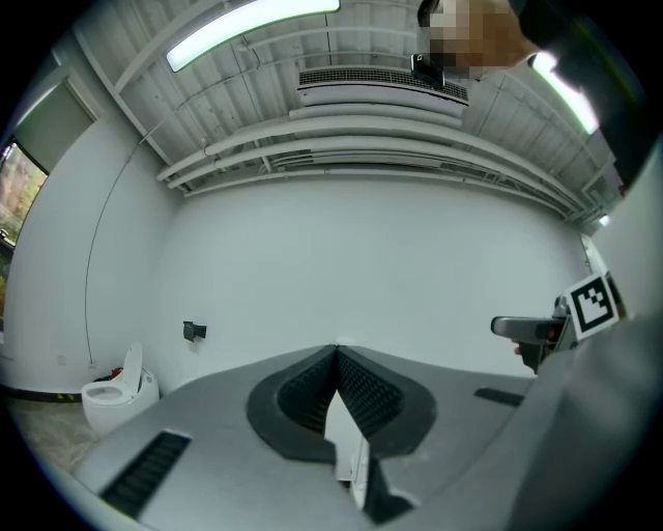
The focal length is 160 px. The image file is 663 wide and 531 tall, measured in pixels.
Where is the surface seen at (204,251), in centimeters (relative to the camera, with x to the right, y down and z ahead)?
(-117.6, -13.3, 120.1)

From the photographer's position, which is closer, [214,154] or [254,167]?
[214,154]

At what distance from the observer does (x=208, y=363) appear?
33.39 inches

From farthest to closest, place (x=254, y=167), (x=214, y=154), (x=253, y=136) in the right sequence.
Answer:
(x=254, y=167) > (x=214, y=154) > (x=253, y=136)

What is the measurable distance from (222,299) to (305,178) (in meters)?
1.27

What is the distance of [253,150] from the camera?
3.533 feet

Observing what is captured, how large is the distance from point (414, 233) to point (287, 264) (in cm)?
93.9

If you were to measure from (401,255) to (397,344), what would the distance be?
566 millimetres

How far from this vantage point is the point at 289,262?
106.3 centimetres

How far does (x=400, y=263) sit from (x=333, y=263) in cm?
44.6

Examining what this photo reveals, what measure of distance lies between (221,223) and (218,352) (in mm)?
1134

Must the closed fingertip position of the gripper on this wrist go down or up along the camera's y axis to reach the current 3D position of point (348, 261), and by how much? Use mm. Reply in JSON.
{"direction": "up", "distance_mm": 80}

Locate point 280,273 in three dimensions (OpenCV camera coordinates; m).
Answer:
(-0.359, 0.051, 1.042)

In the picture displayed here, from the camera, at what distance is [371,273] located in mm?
978

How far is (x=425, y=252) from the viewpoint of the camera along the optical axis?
99.1 cm

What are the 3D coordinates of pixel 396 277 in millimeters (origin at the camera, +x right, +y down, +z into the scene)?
(405, 73, 951)

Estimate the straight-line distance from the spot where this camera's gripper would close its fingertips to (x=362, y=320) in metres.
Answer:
0.83

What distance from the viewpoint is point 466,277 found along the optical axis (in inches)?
35.16

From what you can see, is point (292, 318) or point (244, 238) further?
point (244, 238)

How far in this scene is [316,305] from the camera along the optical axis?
3.084 feet

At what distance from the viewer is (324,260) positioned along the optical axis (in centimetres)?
104.1

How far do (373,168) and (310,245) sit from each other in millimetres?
873

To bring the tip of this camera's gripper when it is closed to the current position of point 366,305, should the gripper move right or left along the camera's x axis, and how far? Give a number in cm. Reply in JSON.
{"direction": "right", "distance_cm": 19.4}

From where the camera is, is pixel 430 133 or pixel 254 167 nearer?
pixel 430 133

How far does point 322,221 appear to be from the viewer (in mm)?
1161

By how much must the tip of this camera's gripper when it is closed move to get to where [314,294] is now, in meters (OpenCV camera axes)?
(-0.122, 0.123, 0.857)

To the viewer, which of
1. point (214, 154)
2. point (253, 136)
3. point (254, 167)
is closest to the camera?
point (253, 136)
